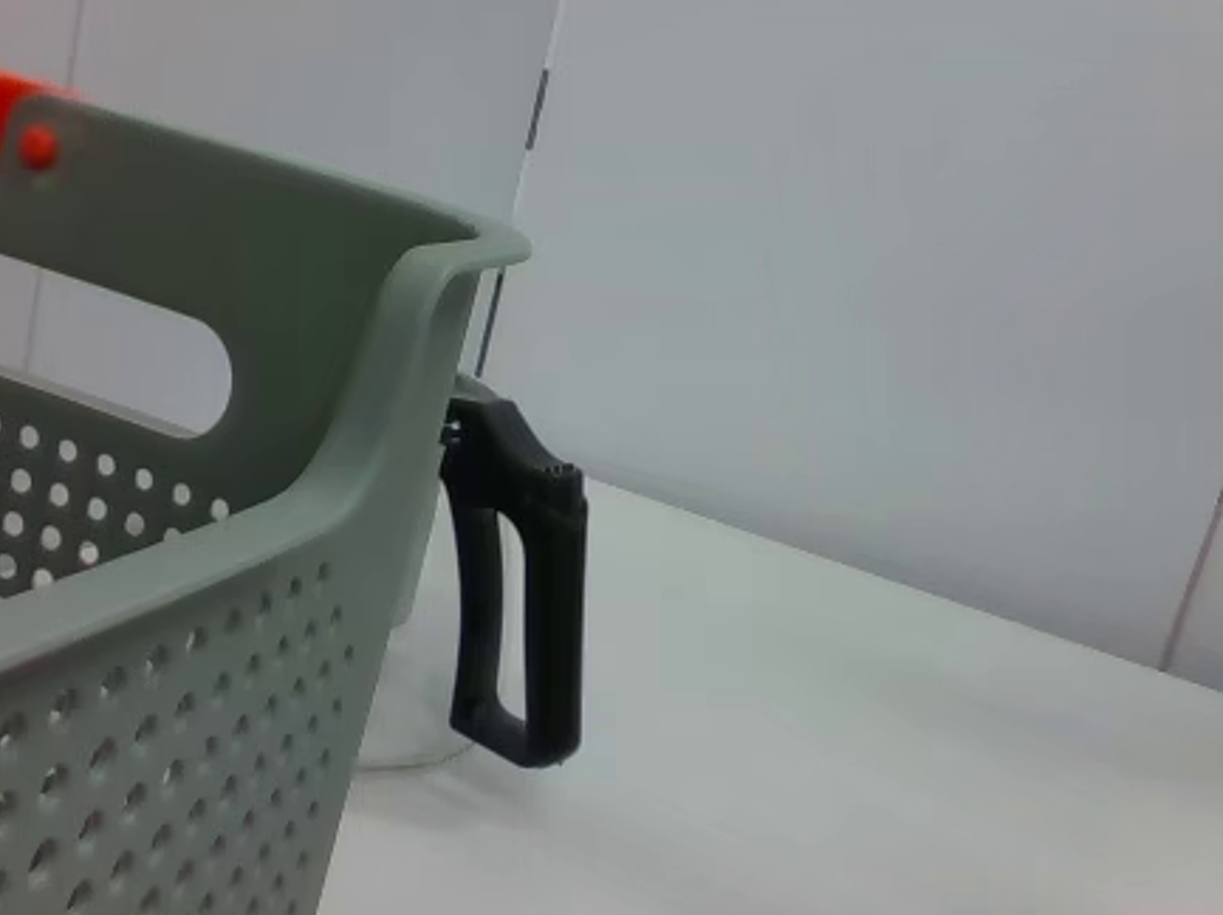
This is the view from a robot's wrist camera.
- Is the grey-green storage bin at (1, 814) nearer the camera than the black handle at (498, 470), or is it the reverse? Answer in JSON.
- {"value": "grey-green storage bin"}
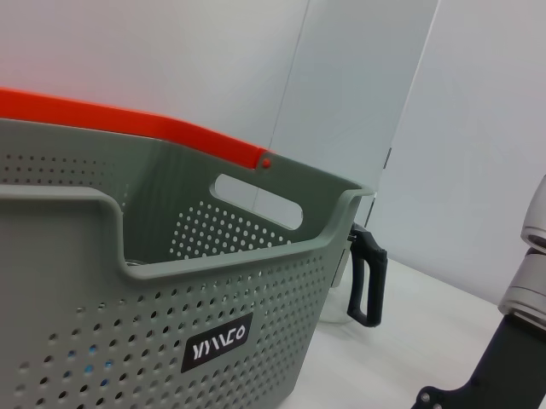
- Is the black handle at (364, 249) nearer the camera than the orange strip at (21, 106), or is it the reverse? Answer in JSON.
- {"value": "orange strip"}
